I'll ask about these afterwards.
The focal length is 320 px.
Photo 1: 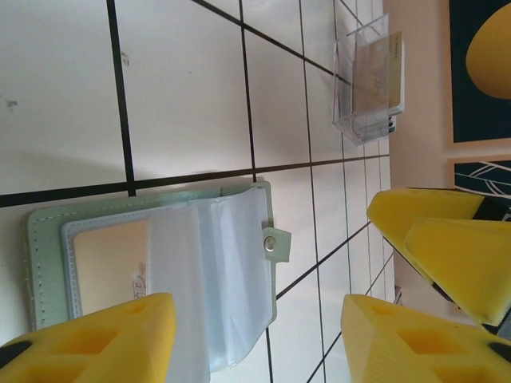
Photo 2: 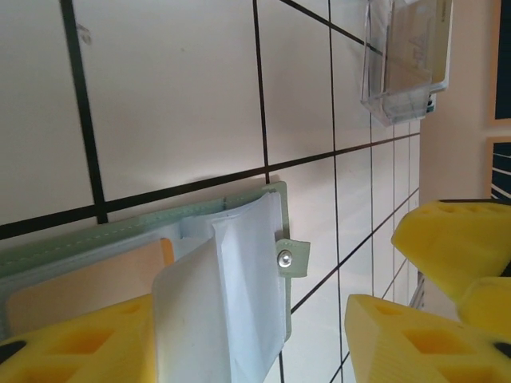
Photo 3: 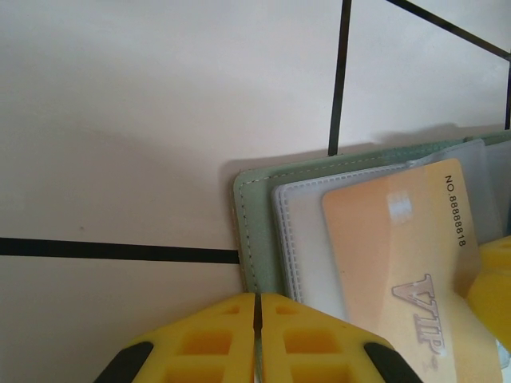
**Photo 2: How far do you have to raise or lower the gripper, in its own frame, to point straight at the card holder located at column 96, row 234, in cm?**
1.3 up

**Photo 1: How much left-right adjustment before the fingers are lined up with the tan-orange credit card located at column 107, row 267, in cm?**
6.0 to the left

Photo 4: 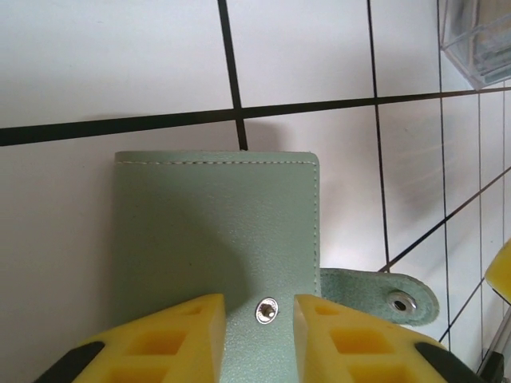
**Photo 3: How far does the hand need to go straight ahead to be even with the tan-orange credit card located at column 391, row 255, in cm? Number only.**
1.2

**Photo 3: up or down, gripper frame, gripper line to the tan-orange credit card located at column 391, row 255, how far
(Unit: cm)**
1.0 up

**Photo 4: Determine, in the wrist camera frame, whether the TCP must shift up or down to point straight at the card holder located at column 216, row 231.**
up

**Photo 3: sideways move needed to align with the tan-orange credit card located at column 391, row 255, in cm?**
4.2 to the right

